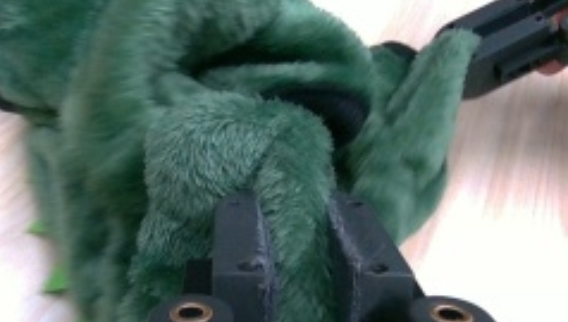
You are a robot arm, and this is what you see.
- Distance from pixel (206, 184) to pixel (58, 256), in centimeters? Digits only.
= 8.7
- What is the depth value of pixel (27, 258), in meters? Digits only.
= 0.161
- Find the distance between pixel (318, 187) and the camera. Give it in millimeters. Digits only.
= 108
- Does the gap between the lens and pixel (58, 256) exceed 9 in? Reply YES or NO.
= NO.
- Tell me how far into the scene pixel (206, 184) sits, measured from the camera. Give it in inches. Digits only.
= 4.2
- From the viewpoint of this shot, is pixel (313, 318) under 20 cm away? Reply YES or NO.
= YES.
